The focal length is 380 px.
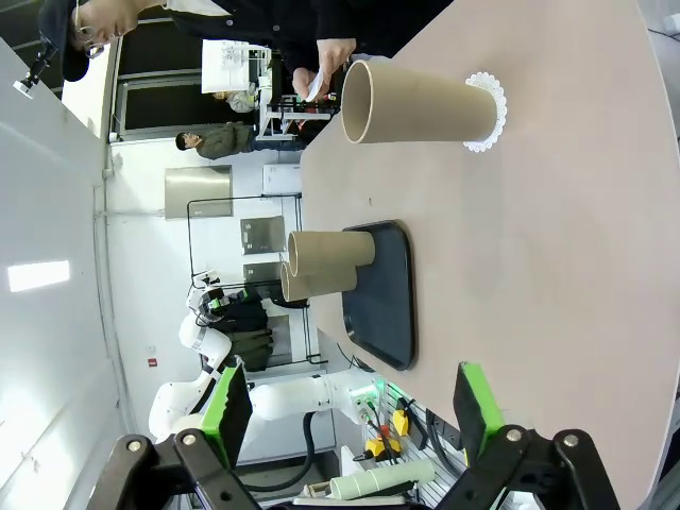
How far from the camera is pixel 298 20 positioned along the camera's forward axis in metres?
0.68

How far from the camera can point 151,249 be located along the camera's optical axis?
411.4 cm

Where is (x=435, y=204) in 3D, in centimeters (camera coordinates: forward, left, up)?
(52.9, -13.1, 9.2)

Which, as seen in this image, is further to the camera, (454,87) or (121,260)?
(121,260)

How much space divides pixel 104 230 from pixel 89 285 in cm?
74.9

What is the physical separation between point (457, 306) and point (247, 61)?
3165 millimetres

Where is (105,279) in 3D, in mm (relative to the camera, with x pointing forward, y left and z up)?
(3758, 2649, -112)

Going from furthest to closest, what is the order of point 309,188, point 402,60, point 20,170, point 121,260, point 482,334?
point 121,260, point 20,170, point 309,188, point 402,60, point 482,334

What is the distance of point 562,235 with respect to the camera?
320mm

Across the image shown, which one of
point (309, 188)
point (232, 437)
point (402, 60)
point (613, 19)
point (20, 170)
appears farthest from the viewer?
point (20, 170)

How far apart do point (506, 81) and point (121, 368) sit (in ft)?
15.68

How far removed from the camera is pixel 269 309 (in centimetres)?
452.8

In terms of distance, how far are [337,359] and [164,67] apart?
13.800 feet

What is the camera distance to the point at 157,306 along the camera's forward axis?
163.42 inches

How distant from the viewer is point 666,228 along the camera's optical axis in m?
0.21

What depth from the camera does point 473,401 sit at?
113 millimetres

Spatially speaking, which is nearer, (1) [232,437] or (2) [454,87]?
(1) [232,437]

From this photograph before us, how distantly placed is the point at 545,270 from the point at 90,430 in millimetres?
3685

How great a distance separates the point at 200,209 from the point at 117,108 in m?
1.79

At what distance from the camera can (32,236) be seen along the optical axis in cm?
213.9

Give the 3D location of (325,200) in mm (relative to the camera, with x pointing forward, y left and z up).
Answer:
(1041, 45, 190)

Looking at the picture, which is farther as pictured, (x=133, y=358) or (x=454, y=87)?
(x=133, y=358)

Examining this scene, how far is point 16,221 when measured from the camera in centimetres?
189.2
